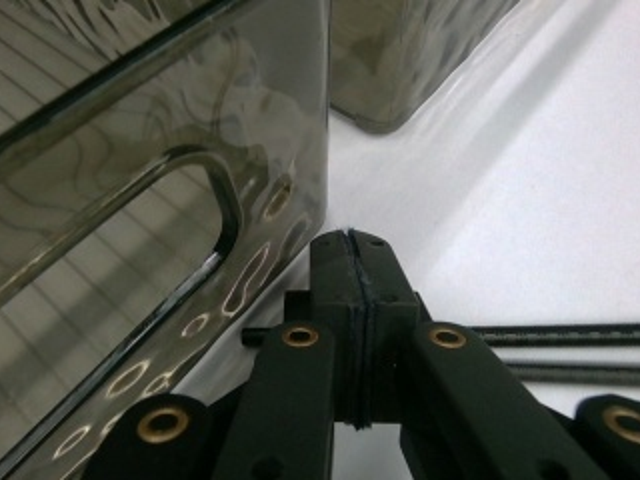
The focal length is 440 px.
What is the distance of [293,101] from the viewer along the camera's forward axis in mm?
78

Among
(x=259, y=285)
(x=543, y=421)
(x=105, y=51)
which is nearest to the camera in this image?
(x=543, y=421)

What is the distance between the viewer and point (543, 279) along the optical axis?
0.392ft

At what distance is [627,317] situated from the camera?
0.373ft

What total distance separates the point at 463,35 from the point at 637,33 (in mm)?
74

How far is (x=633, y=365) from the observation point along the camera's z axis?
0.355 feet

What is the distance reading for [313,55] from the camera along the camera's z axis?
0.075 meters

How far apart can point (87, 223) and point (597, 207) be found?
134 millimetres

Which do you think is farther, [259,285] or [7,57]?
[7,57]

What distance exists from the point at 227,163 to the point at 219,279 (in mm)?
30

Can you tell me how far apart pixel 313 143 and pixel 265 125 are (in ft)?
0.065

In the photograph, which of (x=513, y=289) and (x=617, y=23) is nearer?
(x=513, y=289)

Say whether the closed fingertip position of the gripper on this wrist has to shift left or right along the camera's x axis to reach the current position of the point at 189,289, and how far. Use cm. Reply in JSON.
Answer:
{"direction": "left", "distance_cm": 3.2}

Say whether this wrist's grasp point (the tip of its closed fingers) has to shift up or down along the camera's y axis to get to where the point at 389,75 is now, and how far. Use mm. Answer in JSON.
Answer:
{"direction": "up", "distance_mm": 54}

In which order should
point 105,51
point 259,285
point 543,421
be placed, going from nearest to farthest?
point 543,421 < point 259,285 < point 105,51

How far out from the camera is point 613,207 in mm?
129

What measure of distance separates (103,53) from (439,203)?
0.433 ft

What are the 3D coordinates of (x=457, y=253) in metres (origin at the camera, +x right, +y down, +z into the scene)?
(0.039, 0.004, 0.124)

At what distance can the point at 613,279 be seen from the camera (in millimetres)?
119

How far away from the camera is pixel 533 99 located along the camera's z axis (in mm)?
149

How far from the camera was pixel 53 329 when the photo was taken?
0.367 feet

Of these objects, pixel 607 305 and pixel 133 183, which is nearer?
pixel 133 183

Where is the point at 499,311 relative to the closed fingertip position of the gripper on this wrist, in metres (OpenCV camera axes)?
(0.041, 0.011, 0.002)

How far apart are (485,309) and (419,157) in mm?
52

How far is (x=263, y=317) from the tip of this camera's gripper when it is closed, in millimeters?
26

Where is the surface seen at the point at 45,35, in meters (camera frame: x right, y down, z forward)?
(-0.110, -0.082, 0.169)

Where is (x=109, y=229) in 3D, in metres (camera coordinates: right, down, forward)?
(-0.062, -0.003, 0.125)
